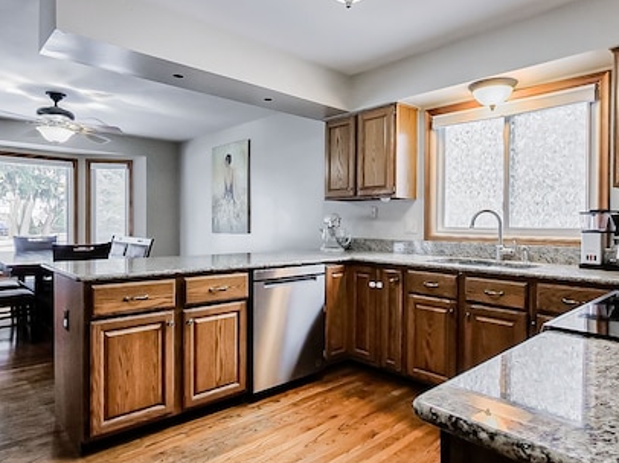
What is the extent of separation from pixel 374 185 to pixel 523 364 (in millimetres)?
2785

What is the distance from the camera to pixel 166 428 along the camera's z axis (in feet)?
8.25

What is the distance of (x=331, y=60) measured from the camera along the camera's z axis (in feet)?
11.0

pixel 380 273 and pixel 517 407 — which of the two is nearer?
pixel 517 407

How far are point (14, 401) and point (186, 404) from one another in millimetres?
1231

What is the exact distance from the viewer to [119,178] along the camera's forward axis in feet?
22.5

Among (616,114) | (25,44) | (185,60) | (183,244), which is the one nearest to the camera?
(616,114)

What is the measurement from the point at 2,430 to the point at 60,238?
450 cm

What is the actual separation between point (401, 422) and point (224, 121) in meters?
4.05

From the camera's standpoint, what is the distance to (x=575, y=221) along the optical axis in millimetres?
2700

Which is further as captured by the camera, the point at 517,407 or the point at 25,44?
the point at 25,44

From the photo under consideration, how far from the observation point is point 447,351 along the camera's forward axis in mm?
2711

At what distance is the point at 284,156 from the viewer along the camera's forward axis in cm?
479

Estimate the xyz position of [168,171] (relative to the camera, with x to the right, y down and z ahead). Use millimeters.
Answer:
(-2103, -913, 6842)

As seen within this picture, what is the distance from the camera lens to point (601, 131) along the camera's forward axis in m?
2.54

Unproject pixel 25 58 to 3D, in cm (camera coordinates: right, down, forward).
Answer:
(-214, -132, 351)

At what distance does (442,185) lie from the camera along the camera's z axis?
3.48m

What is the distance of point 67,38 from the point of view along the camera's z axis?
2361 mm

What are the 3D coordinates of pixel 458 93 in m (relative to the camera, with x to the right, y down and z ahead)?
(1.09, -1.00, 3.12)

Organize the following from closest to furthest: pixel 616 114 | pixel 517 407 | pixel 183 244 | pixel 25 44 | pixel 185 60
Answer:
pixel 517 407
pixel 616 114
pixel 185 60
pixel 25 44
pixel 183 244

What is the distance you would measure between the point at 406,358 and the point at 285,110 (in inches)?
87.4

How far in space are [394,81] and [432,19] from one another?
2.42ft

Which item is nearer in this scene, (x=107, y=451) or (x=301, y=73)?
(x=107, y=451)
